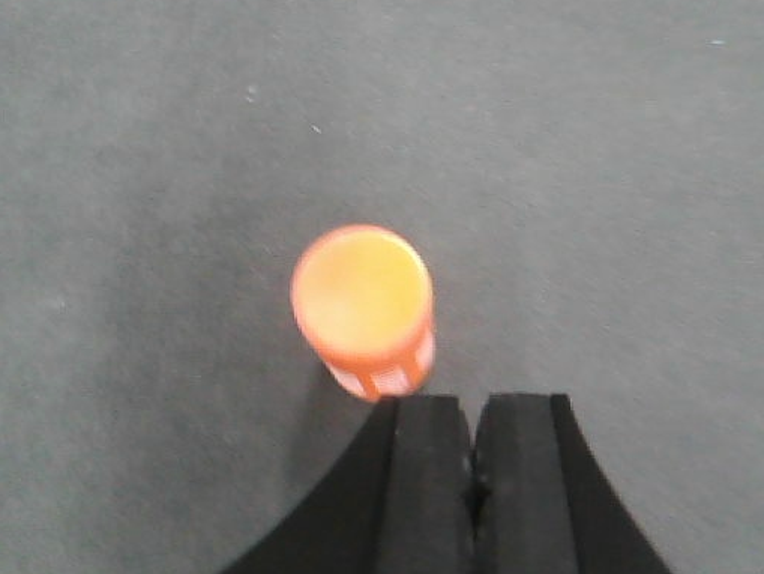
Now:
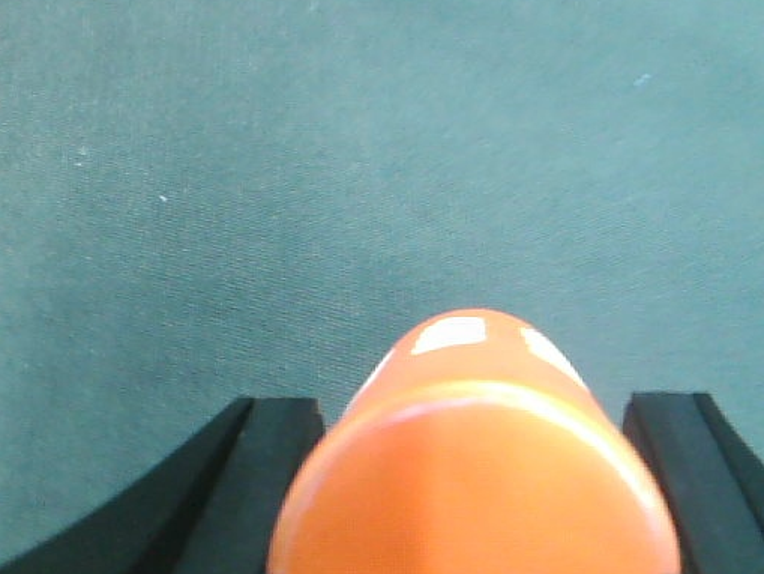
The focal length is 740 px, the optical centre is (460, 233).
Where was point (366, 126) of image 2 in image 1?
[481, 76]
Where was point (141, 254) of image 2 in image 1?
[299, 173]
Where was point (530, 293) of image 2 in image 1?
[619, 216]
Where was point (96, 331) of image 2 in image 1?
[265, 232]
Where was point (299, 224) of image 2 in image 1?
[426, 154]
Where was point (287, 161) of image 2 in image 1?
[415, 103]
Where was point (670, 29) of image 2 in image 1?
[744, 0]
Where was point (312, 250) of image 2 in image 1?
[437, 175]
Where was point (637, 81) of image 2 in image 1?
[714, 44]
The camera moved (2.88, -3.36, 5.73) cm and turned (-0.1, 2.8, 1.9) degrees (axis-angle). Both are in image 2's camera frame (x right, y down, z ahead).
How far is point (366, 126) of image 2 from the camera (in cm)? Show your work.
Same point in image 1: (481, 76)
Lens distortion: small
Without the rotation = (481, 76) rotated by (0.1, -2.8, -1.9) degrees = (440, 75)
Disparity in x = 440 − 366 = 74 px
Pixels from centre = 440 − 460 = -20 px
Depth = (focal length × move right − pixels from centre × move ahead) / disparity = (740 × 2.88 − (-20) × 5.73) / 74 = (2131.2 − (-114.6)) / 74 = 2245.8 / 74 = 30.3 cm
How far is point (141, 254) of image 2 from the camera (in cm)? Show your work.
Same point in image 1: (299, 173)
Lens distortion: small
Without the rotation = (299, 173) rotated by (0.1, -2.8, -1.9) degrees = (259, 177)
Disparity in x = 259 − 141 = 118 px
Pixels from centre = 259 − 460 = -201 px
Depth = (focal length × move right − pixels from centre × move ahead) / disparity = (740 × 2.88 − (-201) × 5.73) / 118 = (2131.2 − (-1151.73)) / 118 = 3282.93 / 118 = 27.8 cm
